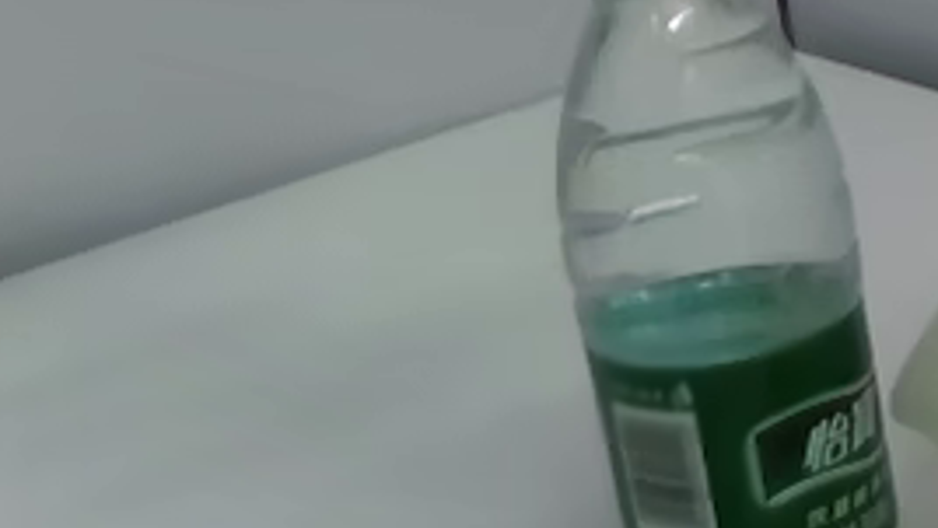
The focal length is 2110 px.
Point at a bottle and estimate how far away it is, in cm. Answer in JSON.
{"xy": [701, 173], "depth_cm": 41.6}
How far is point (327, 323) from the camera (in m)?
0.73
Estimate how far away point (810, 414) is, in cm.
42.7
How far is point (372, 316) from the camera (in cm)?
72.4
